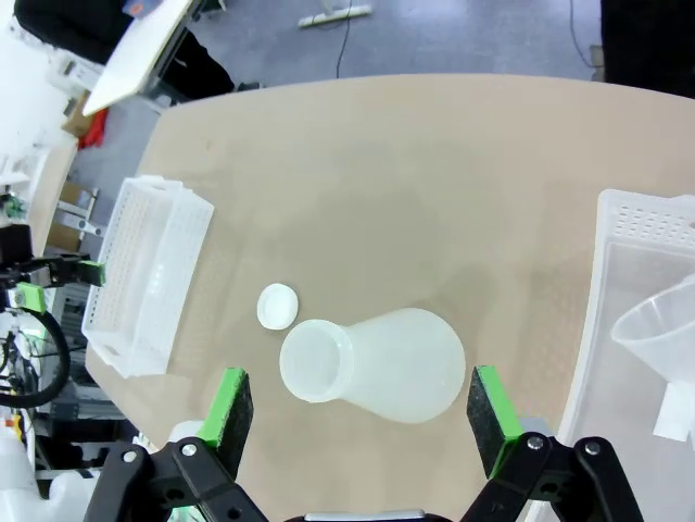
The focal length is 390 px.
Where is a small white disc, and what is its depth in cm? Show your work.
Pixel: (276, 306)
Edge pixels: (277, 283), (277, 330)
Apparent span = 330 - 283 = 47 px
True span ≈ 5.4 cm
Depth = focal length · true span / apparent span = 390 · 5.4 / 47 = 44.8 cm
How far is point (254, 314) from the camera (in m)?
0.472
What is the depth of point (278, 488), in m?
0.399
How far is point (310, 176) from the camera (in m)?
0.478
